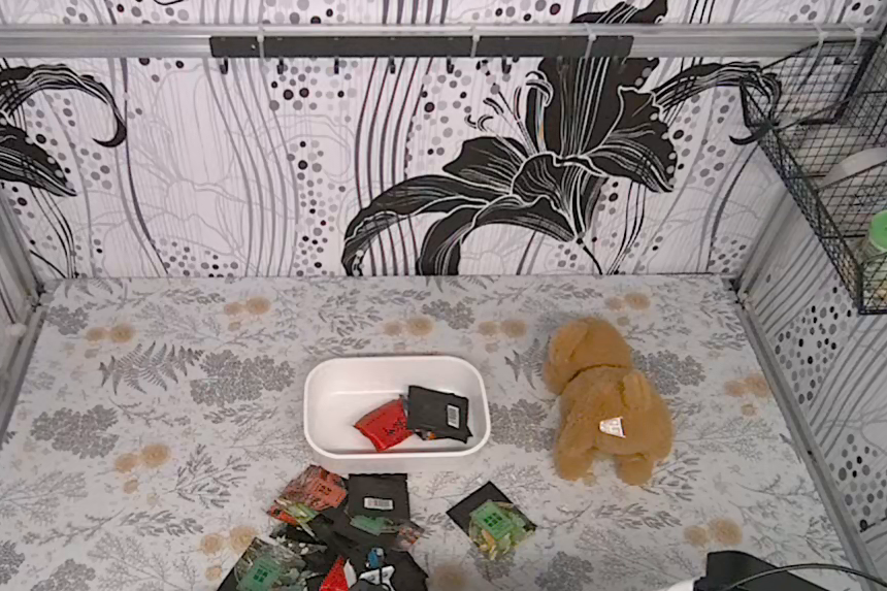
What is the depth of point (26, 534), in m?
0.963
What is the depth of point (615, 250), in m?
1.234
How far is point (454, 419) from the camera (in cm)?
104.7
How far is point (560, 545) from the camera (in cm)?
95.0
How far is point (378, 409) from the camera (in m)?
1.053
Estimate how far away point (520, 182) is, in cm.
113.0
